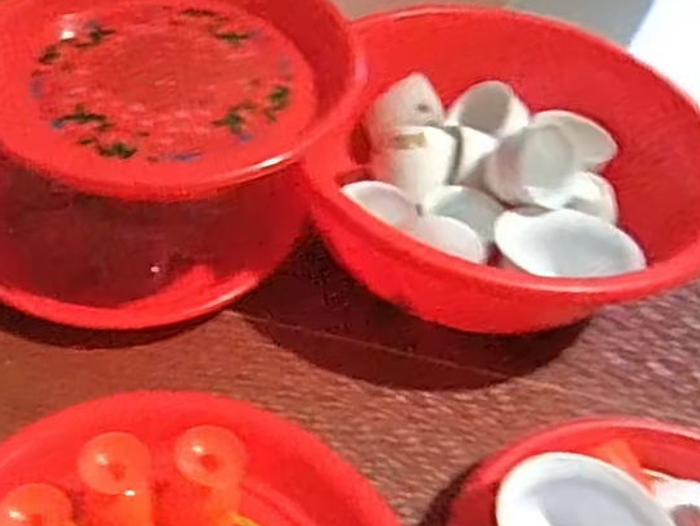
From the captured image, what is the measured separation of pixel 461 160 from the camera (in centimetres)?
58.7

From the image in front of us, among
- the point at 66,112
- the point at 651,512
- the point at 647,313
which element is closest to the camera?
the point at 651,512

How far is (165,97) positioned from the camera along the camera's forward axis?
1.681 feet

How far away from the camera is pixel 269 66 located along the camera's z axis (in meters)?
0.545

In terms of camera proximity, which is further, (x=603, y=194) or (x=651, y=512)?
(x=603, y=194)

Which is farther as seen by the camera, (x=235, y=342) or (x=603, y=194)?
(x=603, y=194)

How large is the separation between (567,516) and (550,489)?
0.015 meters

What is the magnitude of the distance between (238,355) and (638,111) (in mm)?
320

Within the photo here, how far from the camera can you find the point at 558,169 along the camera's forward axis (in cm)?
59.5

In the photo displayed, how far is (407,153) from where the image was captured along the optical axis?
58.6 centimetres

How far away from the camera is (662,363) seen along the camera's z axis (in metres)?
0.568

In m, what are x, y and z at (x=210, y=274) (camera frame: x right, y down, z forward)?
(-0.096, 0.008, 0.527)

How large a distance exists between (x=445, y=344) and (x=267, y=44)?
9.28 inches

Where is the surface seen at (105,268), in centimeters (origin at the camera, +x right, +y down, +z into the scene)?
(-16.4, 0.4, 51.1)

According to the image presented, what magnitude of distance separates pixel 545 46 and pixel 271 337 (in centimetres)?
29.7

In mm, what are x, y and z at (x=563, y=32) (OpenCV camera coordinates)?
(140, -160, 627)

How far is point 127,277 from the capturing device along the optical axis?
515 millimetres

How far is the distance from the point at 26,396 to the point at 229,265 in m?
0.160

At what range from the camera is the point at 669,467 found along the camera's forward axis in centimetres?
50.2

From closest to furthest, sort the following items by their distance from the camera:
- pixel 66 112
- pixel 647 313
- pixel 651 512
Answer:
pixel 651 512
pixel 66 112
pixel 647 313

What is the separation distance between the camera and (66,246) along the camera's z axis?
1.644 feet

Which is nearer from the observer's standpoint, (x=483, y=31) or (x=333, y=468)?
(x=333, y=468)

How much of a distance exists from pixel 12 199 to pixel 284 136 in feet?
0.592
